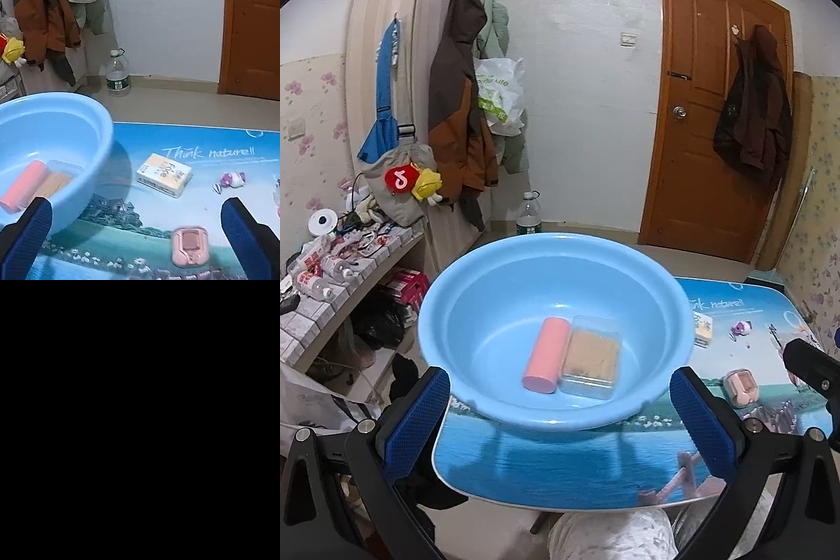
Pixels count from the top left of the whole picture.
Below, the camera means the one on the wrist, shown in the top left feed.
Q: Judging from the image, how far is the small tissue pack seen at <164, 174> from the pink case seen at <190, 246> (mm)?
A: 111 mm
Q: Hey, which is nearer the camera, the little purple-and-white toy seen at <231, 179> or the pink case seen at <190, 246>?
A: The pink case
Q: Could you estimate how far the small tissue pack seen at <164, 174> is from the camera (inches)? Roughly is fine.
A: 12 in
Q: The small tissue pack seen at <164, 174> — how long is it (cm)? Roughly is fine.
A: 7 cm
